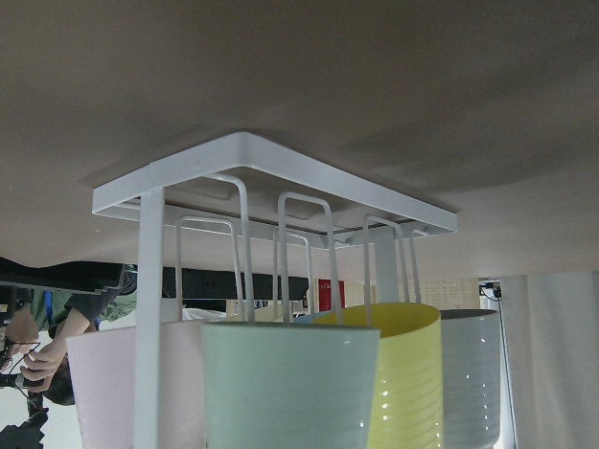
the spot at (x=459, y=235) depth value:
445 mm
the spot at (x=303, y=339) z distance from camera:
157 mm
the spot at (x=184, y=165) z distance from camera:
198 mm
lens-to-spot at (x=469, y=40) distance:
124 mm
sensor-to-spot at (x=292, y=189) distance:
265 mm
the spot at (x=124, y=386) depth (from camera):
213 mm
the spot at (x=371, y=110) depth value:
165 mm
